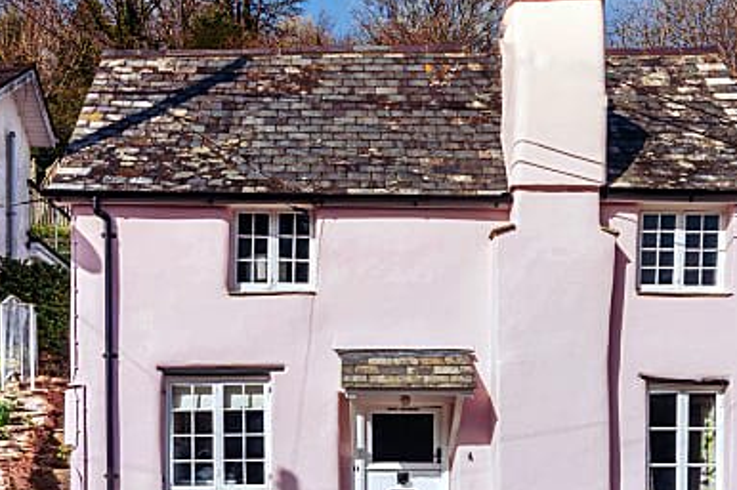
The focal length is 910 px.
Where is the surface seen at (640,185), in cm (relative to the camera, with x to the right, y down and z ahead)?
(336, -73, 1122)

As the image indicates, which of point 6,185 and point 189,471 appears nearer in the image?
point 189,471

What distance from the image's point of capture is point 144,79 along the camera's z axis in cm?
1345

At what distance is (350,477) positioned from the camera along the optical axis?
11590 millimetres

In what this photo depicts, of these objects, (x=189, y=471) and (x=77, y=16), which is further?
(x=77, y=16)

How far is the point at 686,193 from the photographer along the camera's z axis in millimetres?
11214

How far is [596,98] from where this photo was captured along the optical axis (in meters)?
11.2

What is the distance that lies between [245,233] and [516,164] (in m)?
3.54

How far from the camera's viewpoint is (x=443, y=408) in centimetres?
1178

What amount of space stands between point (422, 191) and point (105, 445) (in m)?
5.01

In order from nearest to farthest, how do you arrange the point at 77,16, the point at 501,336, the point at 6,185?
the point at 501,336 → the point at 6,185 → the point at 77,16

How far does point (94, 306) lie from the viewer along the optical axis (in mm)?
11452

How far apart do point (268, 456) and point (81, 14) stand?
24739mm

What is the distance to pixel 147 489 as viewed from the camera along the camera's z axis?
11370 mm

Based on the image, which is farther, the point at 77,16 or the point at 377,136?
the point at 77,16

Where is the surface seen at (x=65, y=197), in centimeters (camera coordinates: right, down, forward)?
(-371, -59, 1126)

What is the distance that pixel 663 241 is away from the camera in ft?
38.0

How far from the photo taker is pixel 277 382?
11.4 m

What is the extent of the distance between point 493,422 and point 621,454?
1603 millimetres

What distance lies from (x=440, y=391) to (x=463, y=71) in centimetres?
524

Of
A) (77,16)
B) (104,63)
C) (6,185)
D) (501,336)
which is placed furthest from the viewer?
(77,16)

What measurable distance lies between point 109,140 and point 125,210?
49.5 inches

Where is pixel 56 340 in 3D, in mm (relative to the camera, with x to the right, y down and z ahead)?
(-5478, 1670, 16167)
